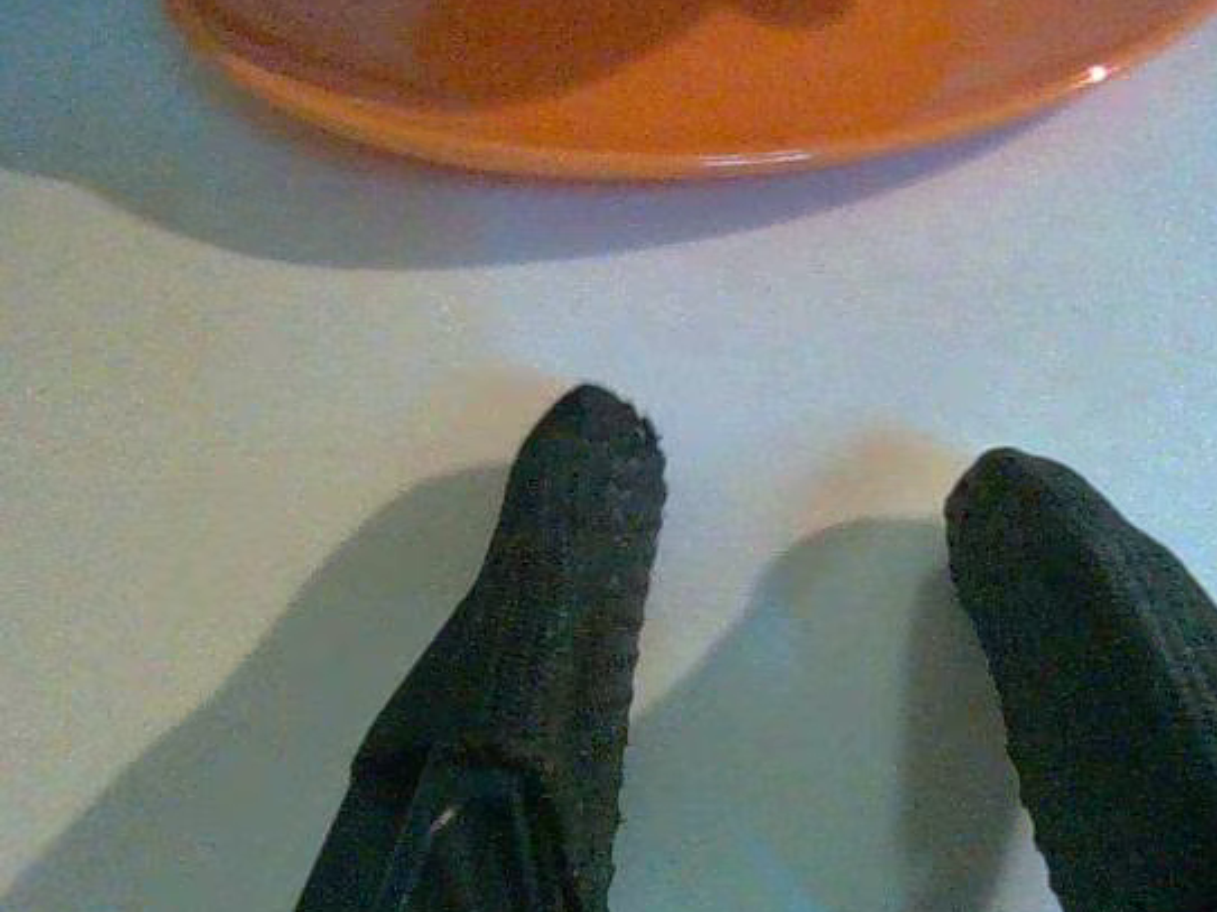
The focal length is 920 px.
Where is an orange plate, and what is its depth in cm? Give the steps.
Location: (718, 59)
Edge pixels: (191, 41), (1168, 41)
Size in the image = 1168 − 191 = 977 px
Real size ≈ 15.6 cm
Depth = focal length × real size ÷ size in the image = 920 × 15.6 ÷ 977 = 14.7 cm
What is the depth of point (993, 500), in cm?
9.6
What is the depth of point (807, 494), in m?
0.11
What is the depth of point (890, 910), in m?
0.09
